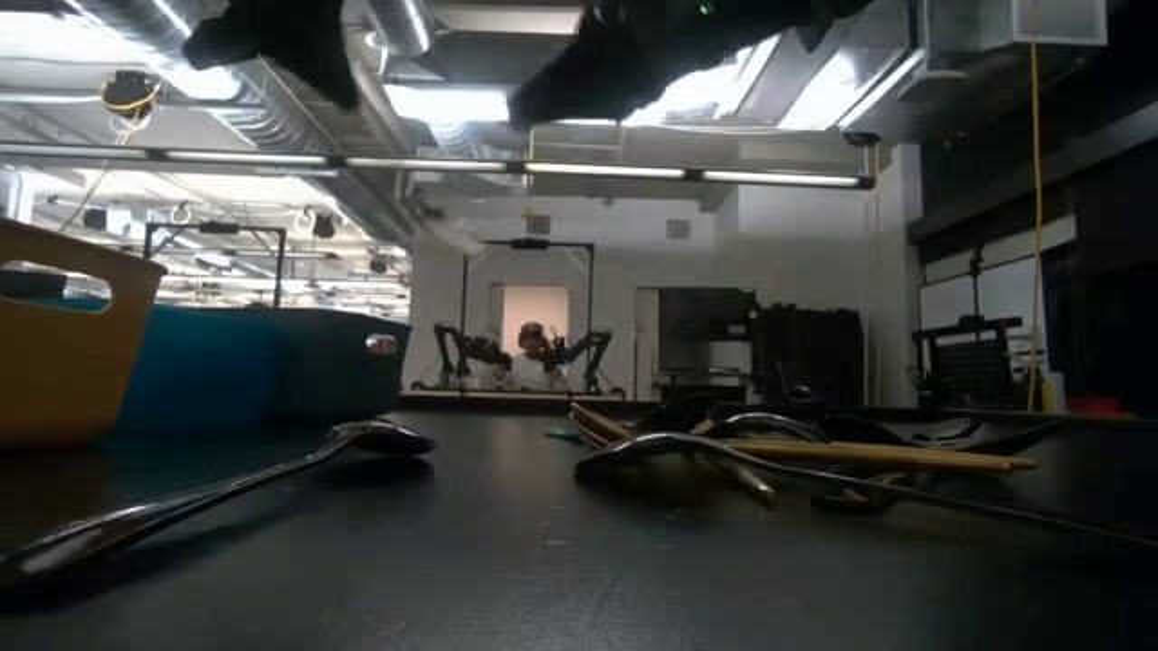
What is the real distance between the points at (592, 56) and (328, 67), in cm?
18.0
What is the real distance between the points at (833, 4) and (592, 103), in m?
0.163
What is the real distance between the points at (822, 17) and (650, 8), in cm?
13.9
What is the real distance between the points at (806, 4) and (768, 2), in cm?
2.9
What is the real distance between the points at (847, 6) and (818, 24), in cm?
5.3
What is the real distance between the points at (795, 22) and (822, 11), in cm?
2.4
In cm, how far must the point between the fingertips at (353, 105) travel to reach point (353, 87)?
1.2
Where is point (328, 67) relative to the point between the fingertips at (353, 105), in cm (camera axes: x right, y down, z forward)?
-0.8, -1.7, -2.4
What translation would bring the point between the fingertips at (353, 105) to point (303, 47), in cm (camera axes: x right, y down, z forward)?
-2.0, -2.5, -3.5
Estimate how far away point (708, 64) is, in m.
0.394
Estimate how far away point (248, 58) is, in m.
0.461
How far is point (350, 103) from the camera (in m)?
0.415
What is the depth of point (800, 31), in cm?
40.2
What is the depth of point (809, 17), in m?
0.384
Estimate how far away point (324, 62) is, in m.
0.395
